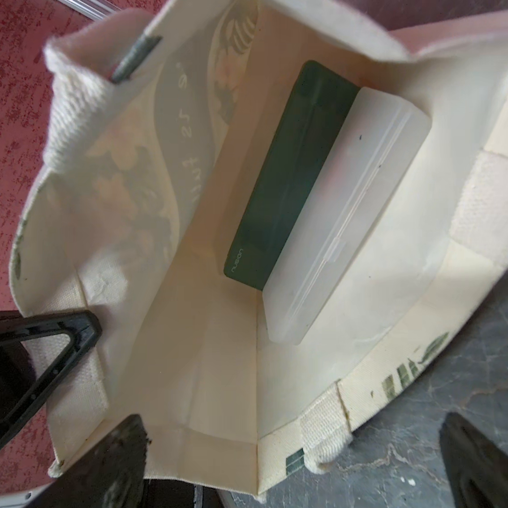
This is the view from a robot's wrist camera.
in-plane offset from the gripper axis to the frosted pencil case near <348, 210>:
Right by 4 cm; up by 2 cm
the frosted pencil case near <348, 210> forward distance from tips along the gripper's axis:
15 cm
